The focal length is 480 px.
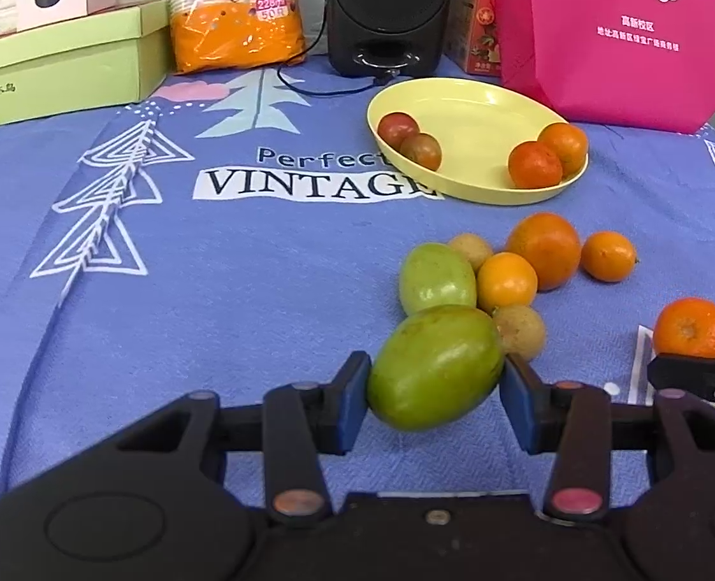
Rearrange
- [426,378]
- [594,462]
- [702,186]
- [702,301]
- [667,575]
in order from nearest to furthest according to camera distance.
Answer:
[667,575] < [594,462] < [426,378] < [702,301] < [702,186]

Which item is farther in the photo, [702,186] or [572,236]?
[702,186]

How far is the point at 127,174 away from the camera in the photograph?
12.50 inches

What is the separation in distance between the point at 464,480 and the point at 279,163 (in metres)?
0.259

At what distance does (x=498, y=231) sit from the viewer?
11.69 inches

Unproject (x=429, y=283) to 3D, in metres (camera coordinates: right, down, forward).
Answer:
(0.033, -0.003, 0.217)

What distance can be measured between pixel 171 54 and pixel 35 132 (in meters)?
0.183

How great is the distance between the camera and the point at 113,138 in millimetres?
353

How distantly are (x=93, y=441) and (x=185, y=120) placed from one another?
12.19 inches

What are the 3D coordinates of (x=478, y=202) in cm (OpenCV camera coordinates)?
(8.3, -6.1, 31.8)

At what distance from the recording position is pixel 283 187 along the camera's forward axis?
0.315 meters

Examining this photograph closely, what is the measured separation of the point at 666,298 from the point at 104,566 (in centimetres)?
29.6

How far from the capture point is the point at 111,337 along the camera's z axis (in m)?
0.215

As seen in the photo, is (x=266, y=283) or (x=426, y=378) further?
(x=266, y=283)

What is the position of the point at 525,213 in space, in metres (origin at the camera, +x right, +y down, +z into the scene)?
(0.116, -0.053, 0.313)

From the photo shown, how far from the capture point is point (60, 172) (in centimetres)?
31.8

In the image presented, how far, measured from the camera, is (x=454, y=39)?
1.667ft

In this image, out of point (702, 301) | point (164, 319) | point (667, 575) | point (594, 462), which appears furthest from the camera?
point (164, 319)

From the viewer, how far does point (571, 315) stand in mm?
239

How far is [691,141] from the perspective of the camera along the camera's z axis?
42.8cm

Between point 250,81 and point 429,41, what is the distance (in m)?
0.194

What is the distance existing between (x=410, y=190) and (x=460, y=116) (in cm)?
13.3

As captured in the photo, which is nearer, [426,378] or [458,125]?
[426,378]
